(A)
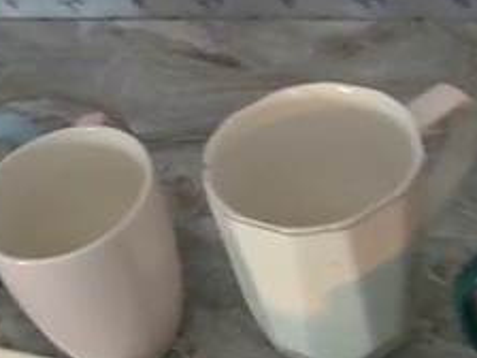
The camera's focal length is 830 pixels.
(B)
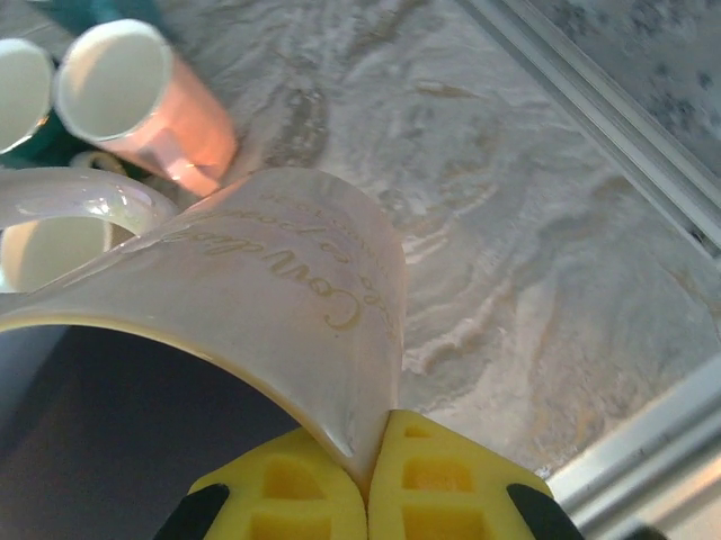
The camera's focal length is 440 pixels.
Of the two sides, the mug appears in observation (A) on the right.
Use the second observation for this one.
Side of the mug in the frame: left.
